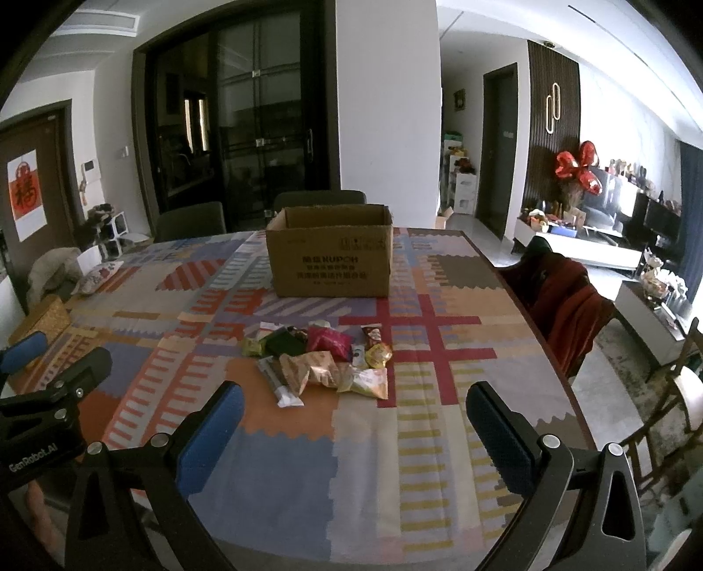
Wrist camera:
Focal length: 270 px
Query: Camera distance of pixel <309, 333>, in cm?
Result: About 43.3cm
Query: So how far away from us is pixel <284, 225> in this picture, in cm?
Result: About 57.8cm
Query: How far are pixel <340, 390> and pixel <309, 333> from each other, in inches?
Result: About 4.8in
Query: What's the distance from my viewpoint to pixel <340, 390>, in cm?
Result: About 34.8cm
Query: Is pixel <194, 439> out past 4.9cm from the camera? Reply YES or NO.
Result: YES
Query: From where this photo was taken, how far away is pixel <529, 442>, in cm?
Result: About 6.1cm
